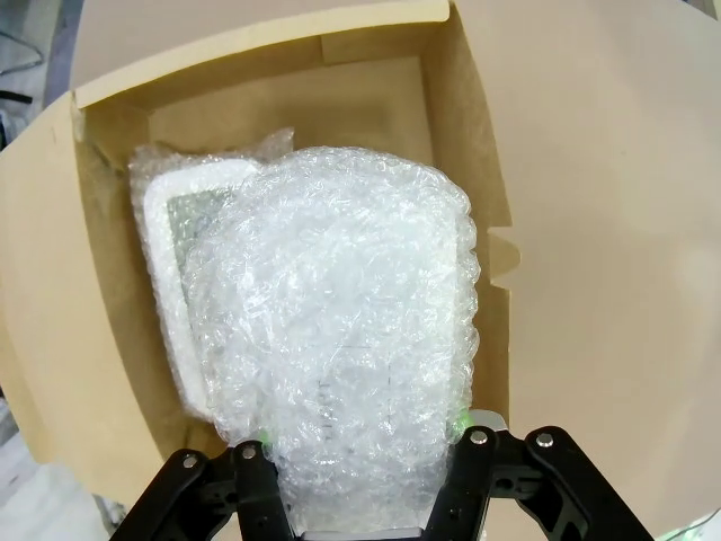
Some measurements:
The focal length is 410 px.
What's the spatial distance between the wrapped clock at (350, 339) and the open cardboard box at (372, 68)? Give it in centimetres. 19.1 cm
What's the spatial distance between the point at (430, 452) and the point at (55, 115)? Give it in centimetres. 22.0 cm
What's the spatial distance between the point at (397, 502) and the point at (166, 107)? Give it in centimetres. 25.0 cm
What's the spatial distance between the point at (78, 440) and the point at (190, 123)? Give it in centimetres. 22.5 cm
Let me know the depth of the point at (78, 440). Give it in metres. 0.215 m
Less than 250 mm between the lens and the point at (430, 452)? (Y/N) Y
